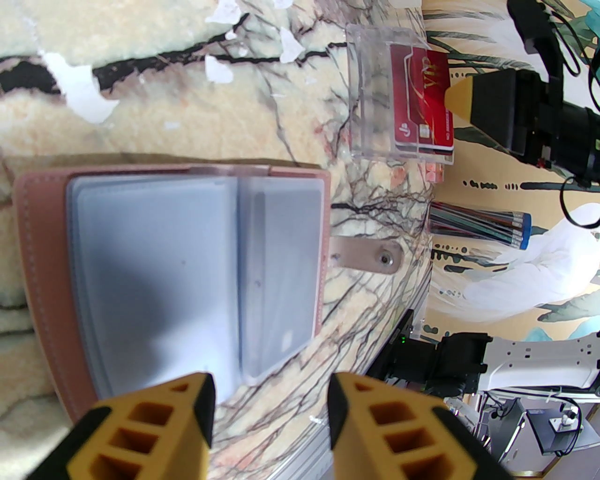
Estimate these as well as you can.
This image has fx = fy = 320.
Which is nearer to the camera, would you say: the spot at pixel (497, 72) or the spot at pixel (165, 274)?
the spot at pixel (165, 274)
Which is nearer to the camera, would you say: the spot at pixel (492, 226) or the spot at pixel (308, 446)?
the spot at pixel (308, 446)
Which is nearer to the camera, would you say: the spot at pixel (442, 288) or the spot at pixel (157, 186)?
the spot at pixel (157, 186)
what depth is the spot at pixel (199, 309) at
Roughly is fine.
Estimated at 4 in.
